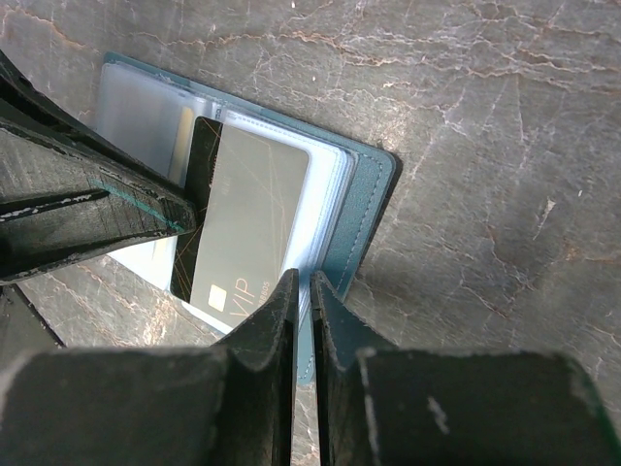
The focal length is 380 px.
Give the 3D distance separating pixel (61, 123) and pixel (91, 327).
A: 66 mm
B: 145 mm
B
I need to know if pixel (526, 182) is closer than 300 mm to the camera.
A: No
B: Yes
B
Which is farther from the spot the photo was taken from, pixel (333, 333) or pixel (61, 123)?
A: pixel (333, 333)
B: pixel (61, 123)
B
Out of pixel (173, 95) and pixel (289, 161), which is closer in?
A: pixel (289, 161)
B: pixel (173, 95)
A
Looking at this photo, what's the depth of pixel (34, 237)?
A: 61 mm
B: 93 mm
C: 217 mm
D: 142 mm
D
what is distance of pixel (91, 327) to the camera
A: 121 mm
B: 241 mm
B
